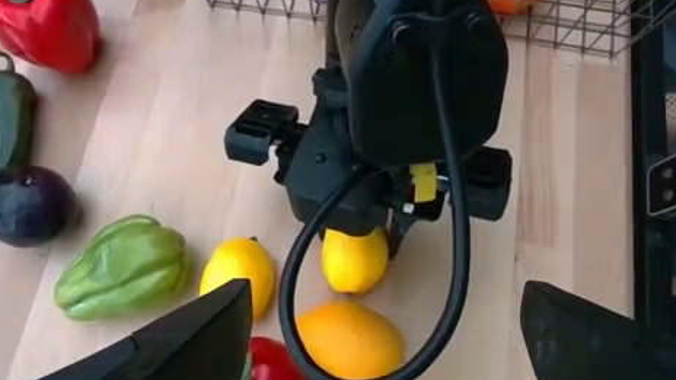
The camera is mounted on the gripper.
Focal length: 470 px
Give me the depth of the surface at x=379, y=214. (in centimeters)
23.9
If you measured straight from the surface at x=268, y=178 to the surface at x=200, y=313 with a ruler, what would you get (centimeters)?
31.7
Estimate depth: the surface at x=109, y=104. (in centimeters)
42.5
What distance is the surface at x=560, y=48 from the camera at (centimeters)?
44.2
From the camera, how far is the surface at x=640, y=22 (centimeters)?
44.9
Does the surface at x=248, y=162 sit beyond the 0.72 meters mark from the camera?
No
